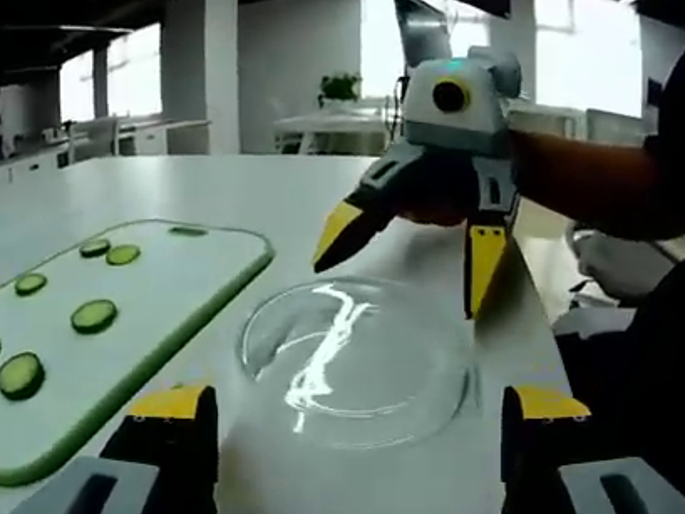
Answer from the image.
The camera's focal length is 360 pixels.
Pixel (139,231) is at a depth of 321 millimetres.
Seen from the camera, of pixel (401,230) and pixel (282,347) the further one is pixel (401,230).
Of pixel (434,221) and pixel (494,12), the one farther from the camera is pixel (494,12).
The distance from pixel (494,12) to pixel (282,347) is 1106 millimetres.
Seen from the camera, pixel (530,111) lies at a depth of 3736 millimetres.
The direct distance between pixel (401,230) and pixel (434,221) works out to 51 millimetres.
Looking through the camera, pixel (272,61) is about 4482 millimetres away.
